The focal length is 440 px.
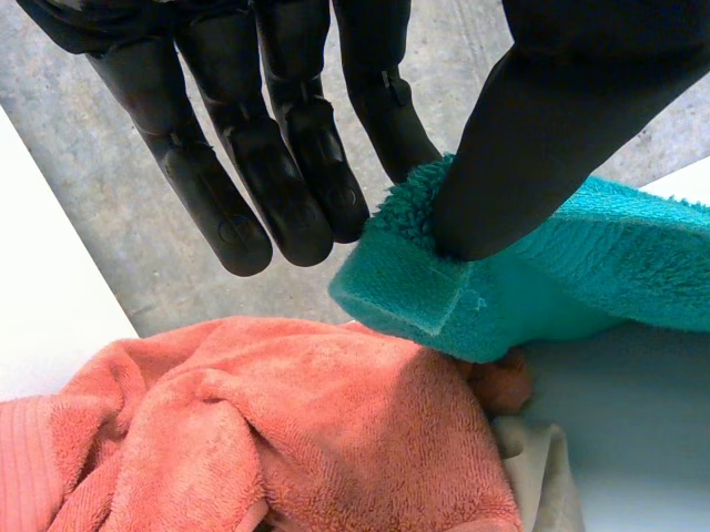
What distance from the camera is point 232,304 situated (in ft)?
1.90

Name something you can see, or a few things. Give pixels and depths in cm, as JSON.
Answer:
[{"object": "orange towel", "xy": [267, 432], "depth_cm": 25.5}]

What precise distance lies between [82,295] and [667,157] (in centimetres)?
82.4

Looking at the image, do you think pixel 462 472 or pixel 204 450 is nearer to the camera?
pixel 462 472

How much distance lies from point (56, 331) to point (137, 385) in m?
0.16

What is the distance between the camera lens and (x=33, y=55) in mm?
485

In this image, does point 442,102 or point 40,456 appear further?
point 442,102

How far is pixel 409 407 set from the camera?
25.3cm

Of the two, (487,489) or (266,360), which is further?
(266,360)

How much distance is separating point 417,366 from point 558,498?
0.345ft

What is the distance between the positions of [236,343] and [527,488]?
0.27m

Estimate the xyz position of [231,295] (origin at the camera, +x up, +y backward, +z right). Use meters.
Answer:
(-0.034, -0.577, -0.165)

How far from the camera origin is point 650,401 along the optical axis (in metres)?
0.22

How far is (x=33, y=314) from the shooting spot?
0.41 m

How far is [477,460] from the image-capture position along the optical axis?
0.21 meters

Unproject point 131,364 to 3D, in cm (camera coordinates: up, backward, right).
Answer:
(-7.6, -35.0, -18.1)

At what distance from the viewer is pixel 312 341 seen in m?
0.34

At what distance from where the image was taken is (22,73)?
488 millimetres
